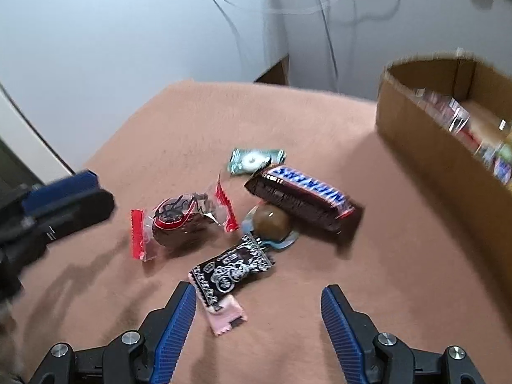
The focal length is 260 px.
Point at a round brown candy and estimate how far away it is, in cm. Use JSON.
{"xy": [271, 224], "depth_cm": 16.2}
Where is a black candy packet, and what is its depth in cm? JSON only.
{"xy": [221, 274], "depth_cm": 15.5}
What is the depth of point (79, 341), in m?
0.158
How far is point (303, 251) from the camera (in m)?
0.163
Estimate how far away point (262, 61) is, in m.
0.546
